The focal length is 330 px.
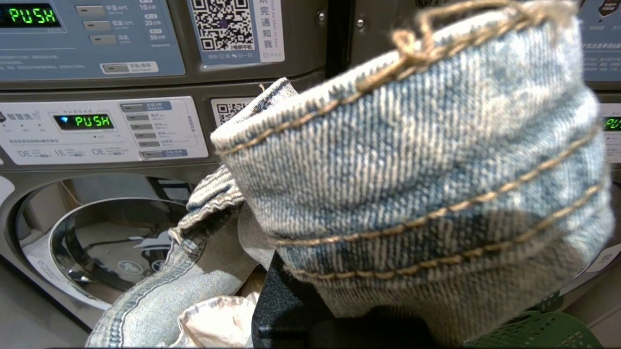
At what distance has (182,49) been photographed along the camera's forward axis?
379mm

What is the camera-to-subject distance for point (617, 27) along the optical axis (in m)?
0.342

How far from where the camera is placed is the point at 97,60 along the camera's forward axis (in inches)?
14.83

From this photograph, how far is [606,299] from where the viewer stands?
0.839 meters

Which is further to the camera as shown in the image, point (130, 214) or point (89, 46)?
point (130, 214)

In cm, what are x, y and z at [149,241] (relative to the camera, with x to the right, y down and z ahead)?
(-32.2, 13.4, 65.5)

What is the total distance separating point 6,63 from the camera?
0.371 meters

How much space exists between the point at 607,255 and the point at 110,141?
3.181ft

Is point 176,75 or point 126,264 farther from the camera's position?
point 126,264

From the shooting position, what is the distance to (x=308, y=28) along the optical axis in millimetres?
385

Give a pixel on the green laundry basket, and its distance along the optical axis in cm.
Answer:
(539, 335), 96.0 cm

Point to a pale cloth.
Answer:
(215, 319)

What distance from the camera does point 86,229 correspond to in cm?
62.1

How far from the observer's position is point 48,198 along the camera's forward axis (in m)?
0.547

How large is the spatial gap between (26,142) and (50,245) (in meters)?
0.276

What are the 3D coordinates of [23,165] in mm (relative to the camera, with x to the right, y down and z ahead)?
(-424, -13, 482)

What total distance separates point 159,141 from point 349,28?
0.981 ft

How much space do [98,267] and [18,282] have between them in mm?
274

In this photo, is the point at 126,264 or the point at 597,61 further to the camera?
the point at 126,264

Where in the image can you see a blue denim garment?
(408, 173)
